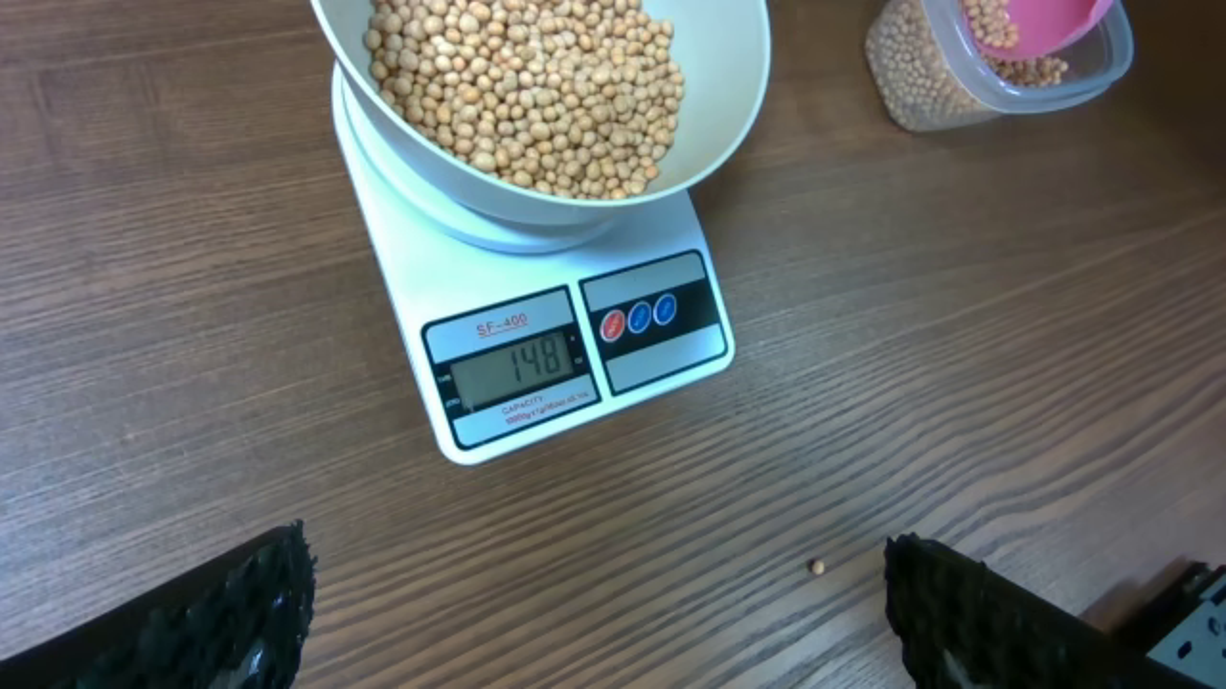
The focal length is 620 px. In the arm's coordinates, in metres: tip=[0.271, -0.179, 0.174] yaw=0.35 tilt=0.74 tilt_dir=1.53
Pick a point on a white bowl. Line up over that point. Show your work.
White bowl: at (721, 44)
Where the gripper would land: (467, 511)
Gap right in the image ≈ 0.082 m
Gap up in the image ≈ 0.193 m
Image right, in the arm's axes = (cos(yaw), sin(yaw)) = (cos(0.35), sin(0.35)) = (0.939, 0.343)
Image up, in the arm's axes = (-sin(yaw), cos(yaw)) = (-0.343, 0.939)
Move = gap right × image right + gap up × image up = 0.082 × (0.939, 0.343) + 0.193 × (-0.343, 0.939) = (0.011, 0.209) m
Goal = tip + move = (0.271, -0.179) + (0.011, 0.209) = (0.282, 0.030) m
Distance to move = √(0.011² + 0.209²) = 0.209 m
Lined up already (within 0.02 m)? 0.209 ≥ 0.02, so no
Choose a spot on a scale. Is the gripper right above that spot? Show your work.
Scale: at (564, 322)
Where the gripper would land: (467, 511)
Gap right in the image ≈ 0.035 m
Gap up in the image ≈ 0.083 m
Image right, in the arm's axes = (cos(yaw), sin(yaw)) = (cos(0.35), sin(0.35)) = (0.939, 0.343)
Image up, in the arm's axes = (-sin(yaw), cos(yaw)) = (-0.343, 0.939)
Move = gap right × image right + gap up × image up = 0.035 × (0.939, 0.343) + 0.083 × (-0.343, 0.939) = (0.004, 0.090) m
Goal = tip + move = (0.271, -0.179) + (0.004, 0.090) = (0.275, -0.089) m
Distance to move = √(0.004² + 0.090²) = 0.090 m
Lined up (within 0.02 m)? 0.090 ≥ 0.02, so no
